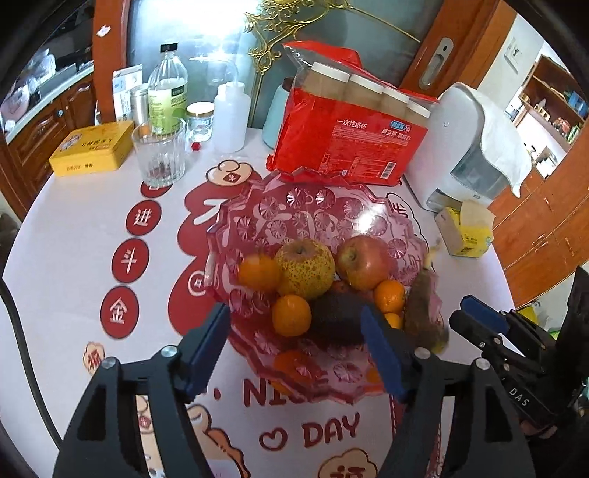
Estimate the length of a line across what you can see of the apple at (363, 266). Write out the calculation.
Physical span ≈ 6.6 cm
Edge pixels: (363, 235), (363, 291)
Apparent span = 291 − 235 = 56 px
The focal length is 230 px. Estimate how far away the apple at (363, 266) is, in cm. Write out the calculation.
Depth = focal length × physical span / apparent span = 230 × 6.6 / 56 = 27.1 cm
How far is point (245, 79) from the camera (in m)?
0.364
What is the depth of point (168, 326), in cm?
20.6
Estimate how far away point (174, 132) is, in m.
0.330
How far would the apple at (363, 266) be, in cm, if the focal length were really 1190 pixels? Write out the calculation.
Depth = focal length × physical span / apparent span = 1190 × 6.6 / 56 = 140.2 cm
